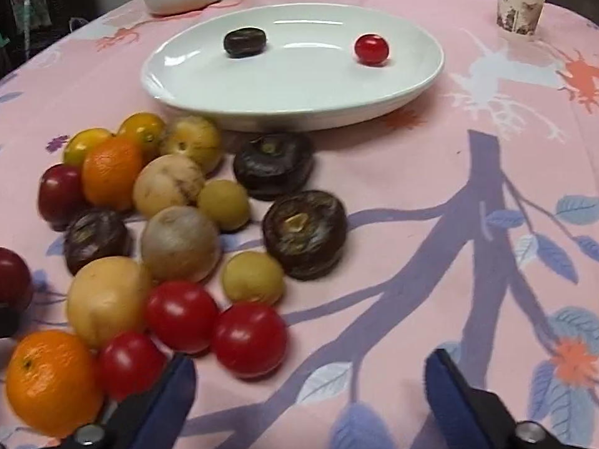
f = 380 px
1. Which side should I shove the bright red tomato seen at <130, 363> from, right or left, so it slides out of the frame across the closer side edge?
Right.
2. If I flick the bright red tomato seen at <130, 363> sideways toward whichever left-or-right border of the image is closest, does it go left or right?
Left.
